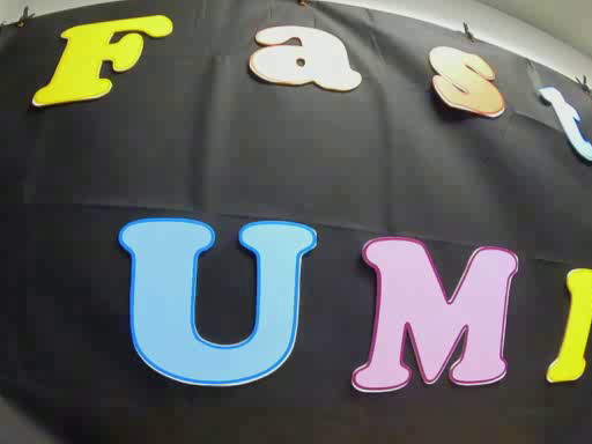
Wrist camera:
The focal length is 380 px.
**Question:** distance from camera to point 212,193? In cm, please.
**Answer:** 57.5 cm

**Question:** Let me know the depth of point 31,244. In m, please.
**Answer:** 0.521 m

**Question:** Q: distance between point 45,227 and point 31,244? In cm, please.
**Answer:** 4.5 cm

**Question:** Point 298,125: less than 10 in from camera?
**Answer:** no

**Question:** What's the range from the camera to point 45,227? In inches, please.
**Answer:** 20.8 in

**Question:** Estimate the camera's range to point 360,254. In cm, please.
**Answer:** 59.2 cm

